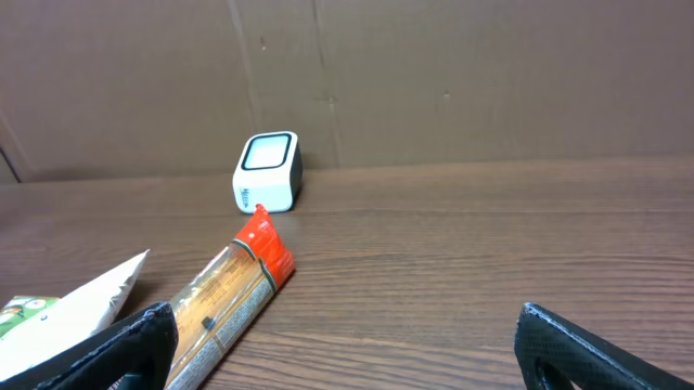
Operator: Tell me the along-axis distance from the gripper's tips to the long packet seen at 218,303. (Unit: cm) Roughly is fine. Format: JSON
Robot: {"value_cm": 16}
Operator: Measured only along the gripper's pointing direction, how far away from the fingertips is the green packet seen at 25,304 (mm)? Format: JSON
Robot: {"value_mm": 205}
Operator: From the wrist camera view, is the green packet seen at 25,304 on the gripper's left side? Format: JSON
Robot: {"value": true}
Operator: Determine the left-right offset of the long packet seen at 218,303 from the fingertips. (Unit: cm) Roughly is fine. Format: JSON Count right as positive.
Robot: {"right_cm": -11}
